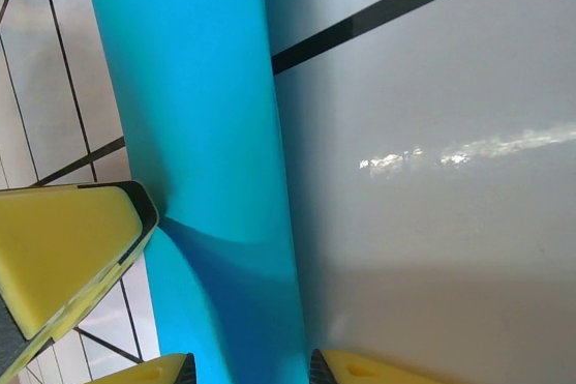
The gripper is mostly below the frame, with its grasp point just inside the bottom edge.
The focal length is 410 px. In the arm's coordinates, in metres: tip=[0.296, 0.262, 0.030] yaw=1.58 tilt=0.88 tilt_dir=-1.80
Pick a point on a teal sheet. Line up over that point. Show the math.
Teal sheet: pixel (184, 35)
Spot straight below the gripper: (295, 349)
Error right in the picture ≈ -0.037 m
Error up in the picture ≈ 0.076 m
Picture right, in the arm's axes = (cos(yaw), sin(yaw)) = (cos(1.58), sin(1.58)) = (-0.009, 1.000)
Picture up, in the arm's axes = (-sin(yaw), cos(yaw)) = (-1.000, -0.009)
Move = error right × picture right + error up × picture up = -0.037 × (-0.009, 1.000) + 0.076 × (-1.000, -0.009) = (-0.076, -0.038) m
Goal = tip + move = (0.296, 0.262) + (-0.076, -0.038) = (0.220, 0.224) m
Length of the move = √((-0.076)² + (-0.038)²) = 0.085 m
Lined up before moving (within 0.02 m)? 0.085 ≥ 0.02, so no
